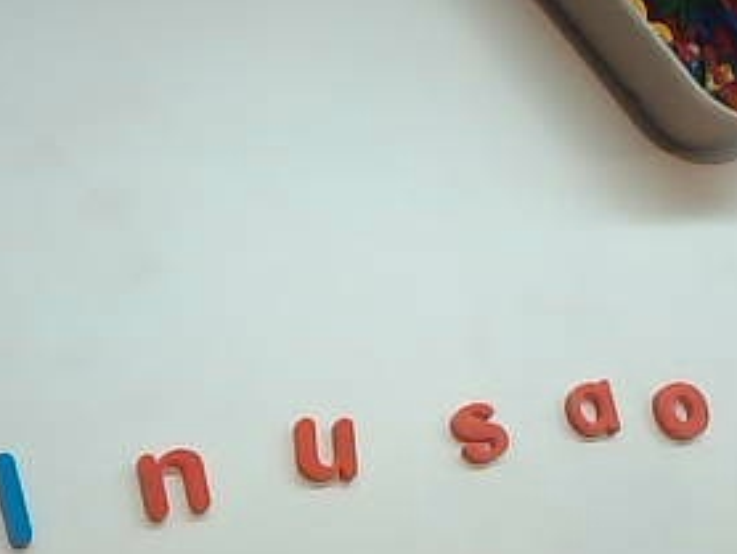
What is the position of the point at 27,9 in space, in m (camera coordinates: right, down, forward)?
(-0.133, -0.105, 0.493)

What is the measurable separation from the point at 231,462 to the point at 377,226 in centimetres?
12.1

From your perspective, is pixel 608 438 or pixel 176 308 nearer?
pixel 176 308

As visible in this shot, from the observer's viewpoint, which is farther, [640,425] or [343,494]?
[640,425]

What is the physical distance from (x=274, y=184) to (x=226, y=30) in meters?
0.074

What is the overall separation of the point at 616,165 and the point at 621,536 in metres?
0.177

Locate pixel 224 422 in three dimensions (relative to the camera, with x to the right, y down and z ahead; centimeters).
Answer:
(-5.3, 5.3, 43.9)

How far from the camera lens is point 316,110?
515 mm

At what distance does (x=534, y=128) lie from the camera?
548mm

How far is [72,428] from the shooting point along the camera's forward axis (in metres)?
0.422

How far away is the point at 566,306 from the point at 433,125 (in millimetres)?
98

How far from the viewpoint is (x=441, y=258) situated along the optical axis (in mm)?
501

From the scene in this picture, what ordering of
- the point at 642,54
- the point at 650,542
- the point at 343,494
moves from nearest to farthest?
the point at 343,494, the point at 650,542, the point at 642,54

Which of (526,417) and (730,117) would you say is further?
(730,117)

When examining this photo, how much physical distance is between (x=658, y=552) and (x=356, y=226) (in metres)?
0.180

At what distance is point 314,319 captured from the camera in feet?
1.541

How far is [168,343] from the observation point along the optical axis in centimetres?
44.7

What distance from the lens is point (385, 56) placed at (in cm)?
53.9

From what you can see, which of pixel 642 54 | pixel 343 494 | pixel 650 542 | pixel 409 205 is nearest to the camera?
pixel 343 494

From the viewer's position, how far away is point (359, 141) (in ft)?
1.687

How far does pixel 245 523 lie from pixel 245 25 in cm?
21.7

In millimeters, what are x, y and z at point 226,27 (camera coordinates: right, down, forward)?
(-59, -104, 519)

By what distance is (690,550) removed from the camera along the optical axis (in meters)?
0.475
